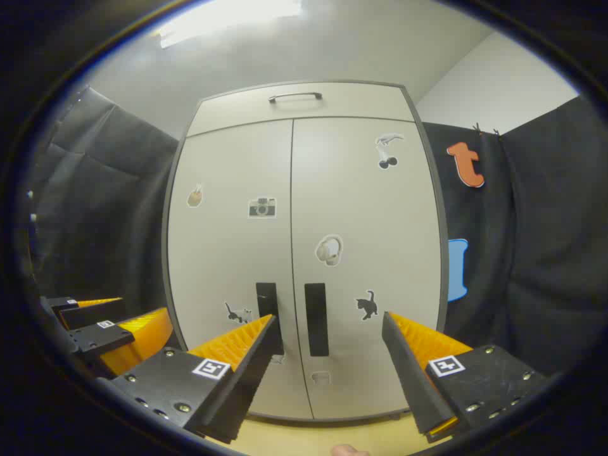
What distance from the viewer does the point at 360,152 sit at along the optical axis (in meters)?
0.328

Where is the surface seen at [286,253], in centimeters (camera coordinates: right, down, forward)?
(-2.7, 4.3, 30.4)

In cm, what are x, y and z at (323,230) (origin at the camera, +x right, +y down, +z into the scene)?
(3.0, 0.4, 30.6)

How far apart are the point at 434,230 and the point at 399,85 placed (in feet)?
1.481

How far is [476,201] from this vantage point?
70.5 centimetres

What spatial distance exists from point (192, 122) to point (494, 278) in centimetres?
127.2

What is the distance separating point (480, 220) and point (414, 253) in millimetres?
739

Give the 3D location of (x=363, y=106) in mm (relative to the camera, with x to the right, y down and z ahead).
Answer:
(119, -299, 357)

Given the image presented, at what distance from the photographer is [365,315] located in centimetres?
27.9

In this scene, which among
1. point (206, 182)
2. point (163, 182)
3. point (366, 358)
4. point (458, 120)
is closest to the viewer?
point (366, 358)

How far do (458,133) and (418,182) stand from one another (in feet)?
3.446

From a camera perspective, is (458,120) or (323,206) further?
(458,120)

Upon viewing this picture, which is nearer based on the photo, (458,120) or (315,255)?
(315,255)

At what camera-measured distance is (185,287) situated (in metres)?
0.313

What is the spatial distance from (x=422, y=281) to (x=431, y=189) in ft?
0.592

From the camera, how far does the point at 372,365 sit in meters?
0.264

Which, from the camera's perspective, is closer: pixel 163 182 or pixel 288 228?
pixel 288 228

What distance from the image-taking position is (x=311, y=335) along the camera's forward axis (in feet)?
0.922

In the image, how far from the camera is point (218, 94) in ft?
1.304

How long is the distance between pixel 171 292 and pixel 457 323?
1.022 m

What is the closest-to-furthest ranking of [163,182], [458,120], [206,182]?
[206,182], [163,182], [458,120]

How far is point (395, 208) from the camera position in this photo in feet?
0.991

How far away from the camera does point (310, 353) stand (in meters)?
0.275
